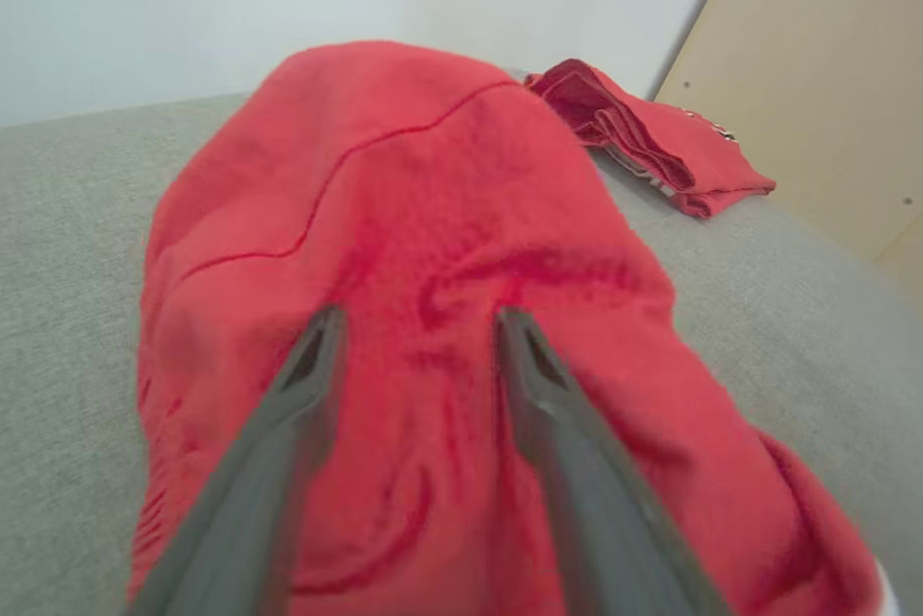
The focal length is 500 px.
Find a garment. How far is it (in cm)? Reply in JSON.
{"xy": [666, 143], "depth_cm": 33.5}
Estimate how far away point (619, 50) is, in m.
0.93
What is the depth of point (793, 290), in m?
0.32
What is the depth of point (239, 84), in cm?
51.4
